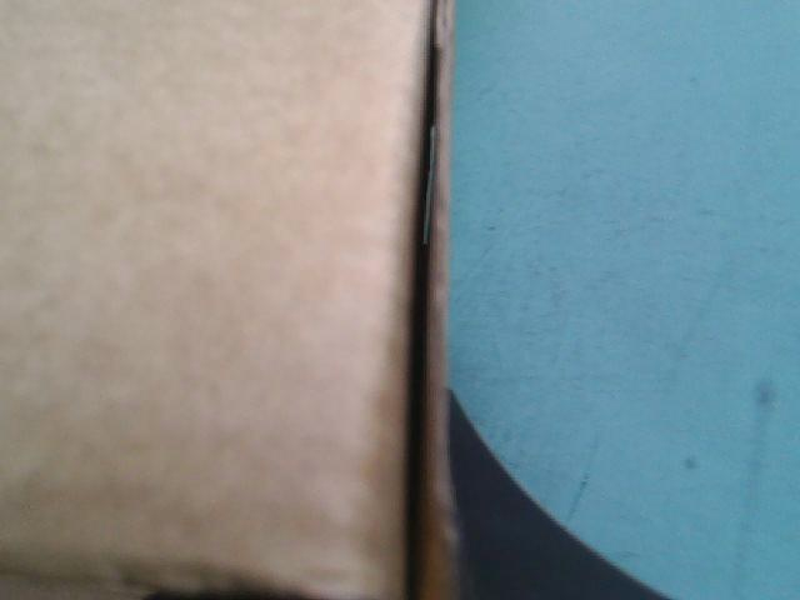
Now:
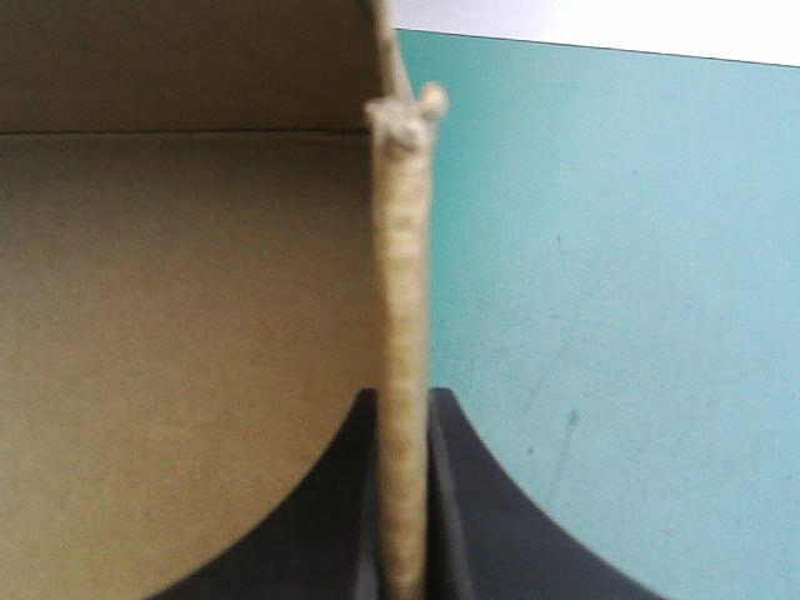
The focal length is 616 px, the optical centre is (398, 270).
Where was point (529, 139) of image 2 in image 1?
out of view
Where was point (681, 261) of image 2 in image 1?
out of view
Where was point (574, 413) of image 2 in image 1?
[764, 385]
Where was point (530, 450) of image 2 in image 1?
[689, 463]
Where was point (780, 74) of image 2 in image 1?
out of view
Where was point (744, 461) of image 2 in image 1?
out of view
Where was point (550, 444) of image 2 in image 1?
[727, 449]
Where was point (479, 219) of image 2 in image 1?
[544, 55]
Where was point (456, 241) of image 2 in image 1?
[508, 93]
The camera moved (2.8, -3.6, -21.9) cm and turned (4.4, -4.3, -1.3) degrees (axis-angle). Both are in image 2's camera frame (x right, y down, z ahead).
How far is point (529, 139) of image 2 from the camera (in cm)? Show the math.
Same point in image 1: out of view, so can't triangulate
Depth ~ 55.7 cm
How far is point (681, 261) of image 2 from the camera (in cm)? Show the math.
Same point in image 1: out of view, so can't triangulate
Depth ~ 47.6 cm
